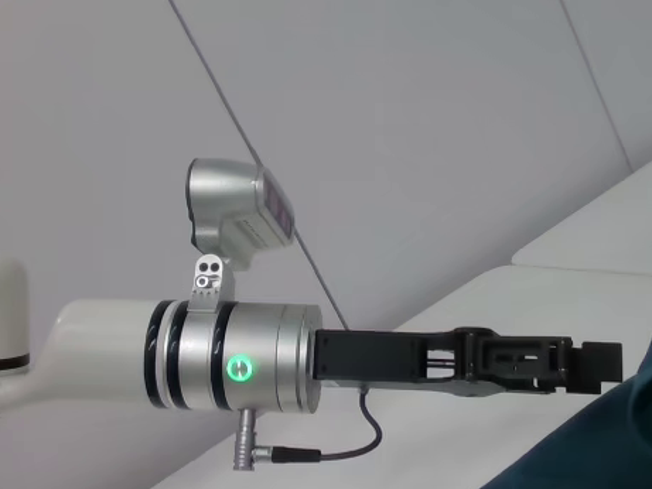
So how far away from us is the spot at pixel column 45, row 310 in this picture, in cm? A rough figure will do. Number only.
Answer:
81
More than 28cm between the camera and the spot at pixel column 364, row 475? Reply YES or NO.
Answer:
YES
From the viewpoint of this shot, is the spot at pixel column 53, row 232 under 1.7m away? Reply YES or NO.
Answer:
YES
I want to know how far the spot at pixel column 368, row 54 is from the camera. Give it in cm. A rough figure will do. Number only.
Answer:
88
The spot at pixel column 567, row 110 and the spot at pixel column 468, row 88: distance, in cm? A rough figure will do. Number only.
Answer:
12
